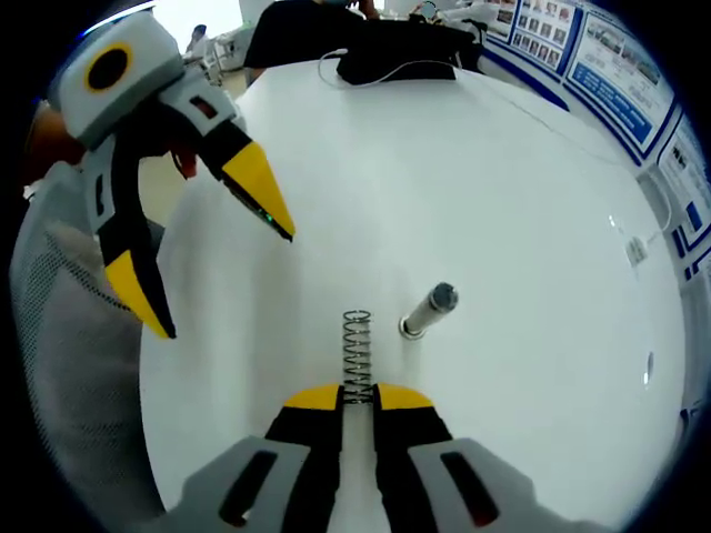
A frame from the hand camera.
camera to the spring at pixel (356, 350) distance pls
Answer: 0.131 m
Along the viewing direction, how far away is the pin at pixel (426, 312)?
Answer: 0.095 m
Of point (521, 402) and point (487, 251), which one is farther from the camera?
Answer: Point (487, 251)
camera to point (193, 174) distance pls
Answer: 0.128 m
